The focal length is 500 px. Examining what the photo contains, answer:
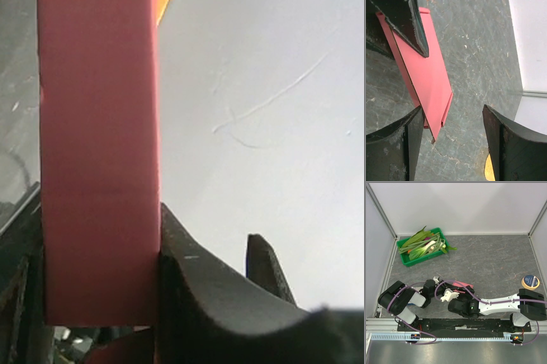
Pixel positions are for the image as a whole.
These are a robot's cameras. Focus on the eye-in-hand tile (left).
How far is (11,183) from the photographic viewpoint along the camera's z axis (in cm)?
36.3

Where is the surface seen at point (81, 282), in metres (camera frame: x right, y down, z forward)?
(-0.021, 0.021, 0.105)

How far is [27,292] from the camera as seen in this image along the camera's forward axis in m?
0.086

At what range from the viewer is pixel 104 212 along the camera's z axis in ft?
0.340

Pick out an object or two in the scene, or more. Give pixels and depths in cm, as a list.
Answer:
- box (95, 120): 10.0 cm

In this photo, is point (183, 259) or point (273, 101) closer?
point (183, 259)

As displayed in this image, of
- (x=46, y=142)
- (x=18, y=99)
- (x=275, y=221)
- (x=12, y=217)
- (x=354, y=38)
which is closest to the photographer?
(x=46, y=142)

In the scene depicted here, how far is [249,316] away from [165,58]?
0.701 metres

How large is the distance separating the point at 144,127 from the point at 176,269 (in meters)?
0.029

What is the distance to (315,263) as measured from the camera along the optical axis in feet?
2.883

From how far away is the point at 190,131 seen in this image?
785mm

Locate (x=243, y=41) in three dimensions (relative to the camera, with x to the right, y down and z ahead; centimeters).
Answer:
(8.8, -20.8, 73.8)

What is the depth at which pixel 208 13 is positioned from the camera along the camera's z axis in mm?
722

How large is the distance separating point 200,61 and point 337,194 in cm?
30.5

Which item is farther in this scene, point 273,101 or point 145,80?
point 273,101

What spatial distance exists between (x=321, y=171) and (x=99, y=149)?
2.461ft

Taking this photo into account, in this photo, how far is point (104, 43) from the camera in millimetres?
98

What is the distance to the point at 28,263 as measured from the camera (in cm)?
9.5
